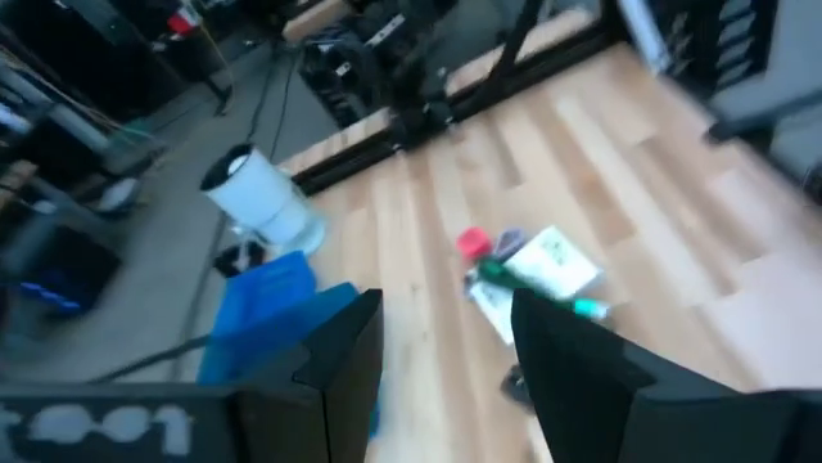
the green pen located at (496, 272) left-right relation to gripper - right
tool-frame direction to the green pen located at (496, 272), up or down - down
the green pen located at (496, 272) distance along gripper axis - 32.0 cm
